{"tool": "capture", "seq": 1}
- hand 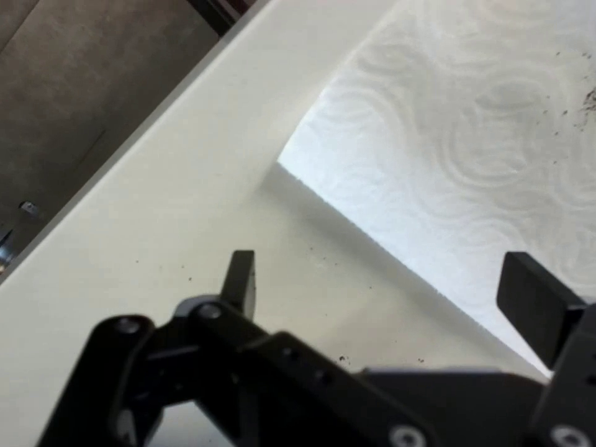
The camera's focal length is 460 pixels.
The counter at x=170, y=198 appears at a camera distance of 22 centimetres.
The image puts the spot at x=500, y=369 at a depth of 30 centimetres.
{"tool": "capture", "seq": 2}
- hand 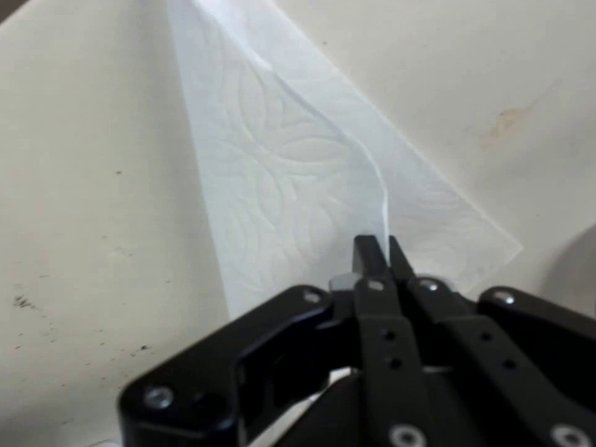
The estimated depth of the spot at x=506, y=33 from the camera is 22 centimetres.
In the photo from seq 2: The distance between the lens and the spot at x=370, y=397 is 8 centimetres.
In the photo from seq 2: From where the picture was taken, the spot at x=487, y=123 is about 24 centimetres away.
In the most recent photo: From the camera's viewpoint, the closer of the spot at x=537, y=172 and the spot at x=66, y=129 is the spot at x=66, y=129.
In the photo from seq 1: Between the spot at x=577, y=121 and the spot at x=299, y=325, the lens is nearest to the spot at x=577, y=121.
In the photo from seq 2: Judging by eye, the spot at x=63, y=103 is 20 centimetres from the camera.
